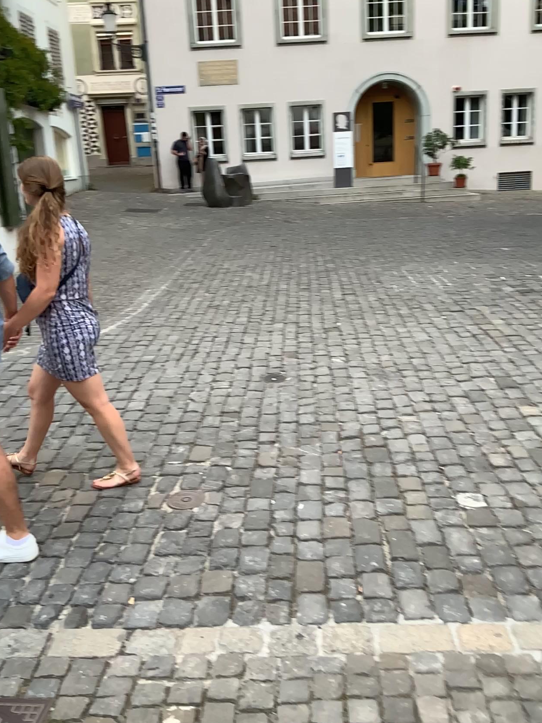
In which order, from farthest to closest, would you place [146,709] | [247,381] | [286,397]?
[247,381] > [286,397] > [146,709]

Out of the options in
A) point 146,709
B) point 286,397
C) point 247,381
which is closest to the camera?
point 146,709

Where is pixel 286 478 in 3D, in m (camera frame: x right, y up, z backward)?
(0.08, -0.61, -3.58)

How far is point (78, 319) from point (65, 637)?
1.46 m

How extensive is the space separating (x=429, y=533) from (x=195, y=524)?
3.46 ft

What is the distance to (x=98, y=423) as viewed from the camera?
3.49 meters

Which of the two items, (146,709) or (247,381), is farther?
(247,381)

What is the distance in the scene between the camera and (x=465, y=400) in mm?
4450

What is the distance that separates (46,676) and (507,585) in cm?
171

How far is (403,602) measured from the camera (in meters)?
2.61

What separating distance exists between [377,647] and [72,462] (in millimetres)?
2124

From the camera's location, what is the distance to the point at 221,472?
3.68 metres

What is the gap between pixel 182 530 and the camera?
315cm

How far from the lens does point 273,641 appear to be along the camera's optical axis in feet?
8.02

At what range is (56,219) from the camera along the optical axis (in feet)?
10.1

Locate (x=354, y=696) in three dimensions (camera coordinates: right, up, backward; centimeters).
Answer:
(26, -105, -219)

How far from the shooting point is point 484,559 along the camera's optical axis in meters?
2.84

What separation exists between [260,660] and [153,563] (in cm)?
75

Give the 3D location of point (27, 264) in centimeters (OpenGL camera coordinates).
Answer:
(-105, 42, -300)

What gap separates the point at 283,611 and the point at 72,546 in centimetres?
103

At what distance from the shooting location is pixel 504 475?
3.50 meters

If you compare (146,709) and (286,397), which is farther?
(286,397)
